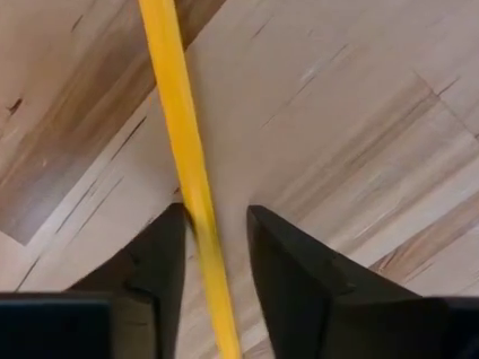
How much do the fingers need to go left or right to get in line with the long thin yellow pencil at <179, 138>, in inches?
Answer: Left 0.5 in
